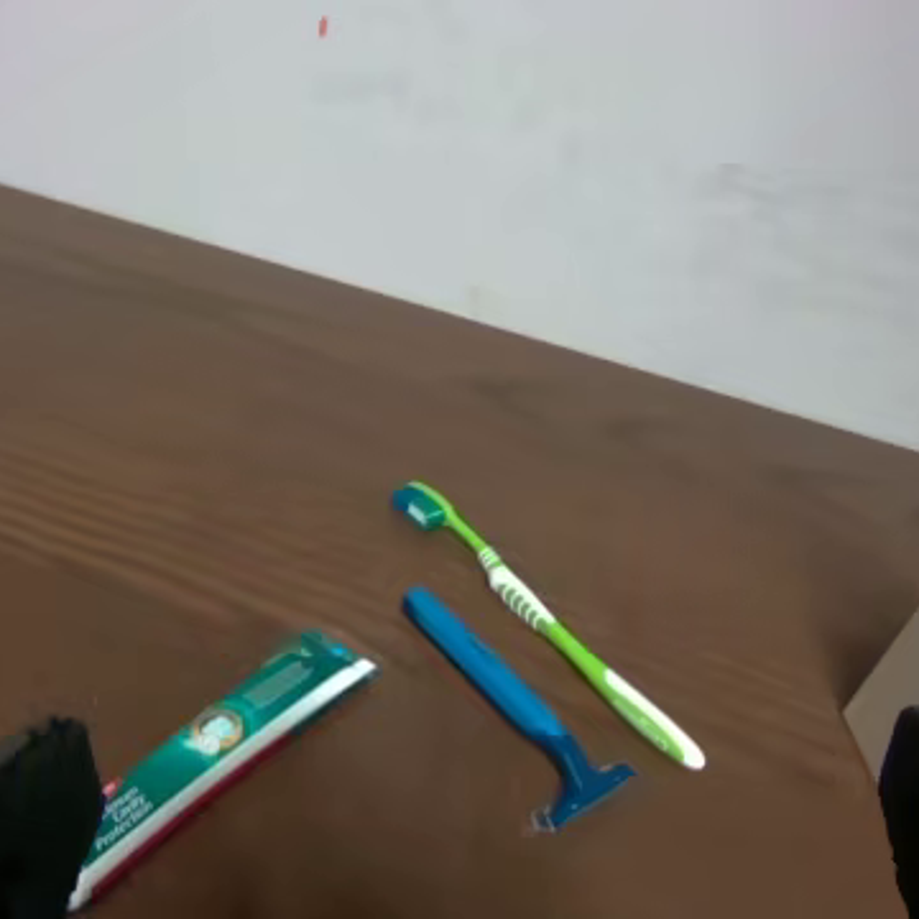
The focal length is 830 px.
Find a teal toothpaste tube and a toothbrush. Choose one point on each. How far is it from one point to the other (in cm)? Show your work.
Teal toothpaste tube: at (315, 672), depth ≈ 29.5 cm
Toothbrush: at (417, 499), depth ≈ 40.0 cm
Gap in the image plane ≈ 6.4 cm
Depth gap = 40.0 - 29.5 = 10.5 cm
Distance = √(gap in the image plane² + depth gap²) = √(6.4² + 10.5²) = 12.3 cm
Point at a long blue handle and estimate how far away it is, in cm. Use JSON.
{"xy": [440, 624], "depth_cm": 33.2}
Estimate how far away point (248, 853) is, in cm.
24.7
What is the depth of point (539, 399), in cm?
54.1
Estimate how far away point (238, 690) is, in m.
0.275
